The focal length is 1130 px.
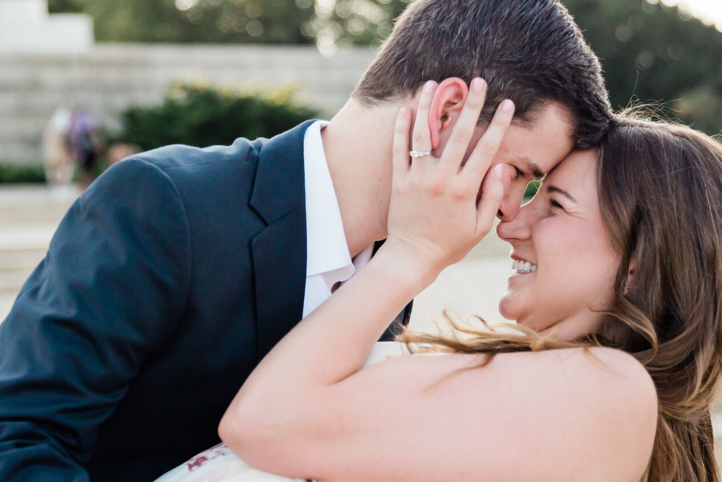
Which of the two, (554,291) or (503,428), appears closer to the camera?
(503,428)

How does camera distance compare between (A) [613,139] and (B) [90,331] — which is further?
(A) [613,139]

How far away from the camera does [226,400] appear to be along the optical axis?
217cm

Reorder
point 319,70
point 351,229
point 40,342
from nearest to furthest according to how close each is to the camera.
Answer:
point 40,342
point 351,229
point 319,70

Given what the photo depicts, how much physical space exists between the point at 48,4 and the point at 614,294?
196 ft

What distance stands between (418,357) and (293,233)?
0.35 m

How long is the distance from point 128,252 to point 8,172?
22518 mm

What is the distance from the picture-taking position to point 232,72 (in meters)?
28.6

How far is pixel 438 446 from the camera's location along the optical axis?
1.90 metres

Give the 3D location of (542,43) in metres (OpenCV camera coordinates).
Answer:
(0.36, -0.39, 2.26)

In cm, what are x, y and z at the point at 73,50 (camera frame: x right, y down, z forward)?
(-678, -446, 2685)

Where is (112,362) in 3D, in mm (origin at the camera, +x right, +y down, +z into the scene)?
(-409, 200, 1859)

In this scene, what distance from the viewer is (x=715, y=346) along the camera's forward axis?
7.71 feet

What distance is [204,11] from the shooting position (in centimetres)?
4614

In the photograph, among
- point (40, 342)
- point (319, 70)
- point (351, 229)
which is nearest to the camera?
point (40, 342)

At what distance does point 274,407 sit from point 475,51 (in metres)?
0.81

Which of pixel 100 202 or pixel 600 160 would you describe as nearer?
pixel 100 202

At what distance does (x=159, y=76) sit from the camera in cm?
2689

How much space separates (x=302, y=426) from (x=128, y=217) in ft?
1.53

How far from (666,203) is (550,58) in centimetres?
39

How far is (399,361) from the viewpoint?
200cm

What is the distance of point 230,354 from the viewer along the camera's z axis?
2125mm

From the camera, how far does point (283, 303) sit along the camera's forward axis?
2.16 metres
